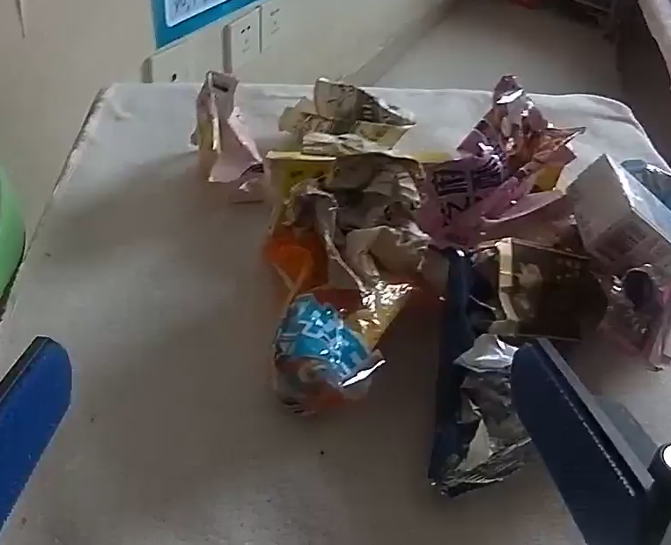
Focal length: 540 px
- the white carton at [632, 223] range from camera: 27.0 centimeters.
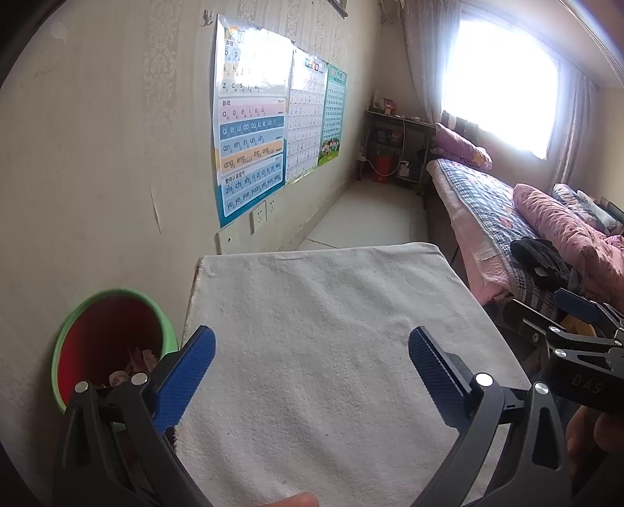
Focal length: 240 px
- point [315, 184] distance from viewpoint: 127.5 centimeters.
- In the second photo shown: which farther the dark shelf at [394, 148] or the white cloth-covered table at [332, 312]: The dark shelf.
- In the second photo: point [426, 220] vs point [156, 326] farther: Point [426, 220].
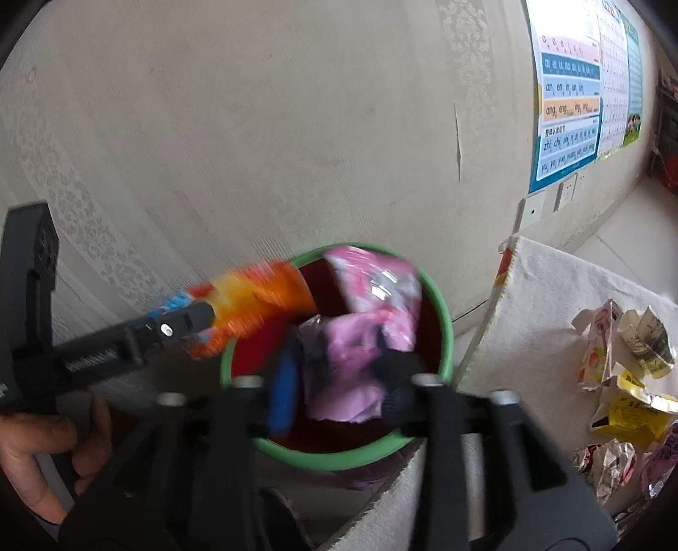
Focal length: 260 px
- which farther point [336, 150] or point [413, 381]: Point [336, 150].
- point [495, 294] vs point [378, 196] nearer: Point [495, 294].
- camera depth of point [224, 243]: 29.0 centimeters.
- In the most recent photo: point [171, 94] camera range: 16.6 centimeters.
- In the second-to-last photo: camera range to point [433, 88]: 174.5 centimeters.
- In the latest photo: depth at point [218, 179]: 24.0 centimeters.
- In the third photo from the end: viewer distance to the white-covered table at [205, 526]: 21.2 centimeters.
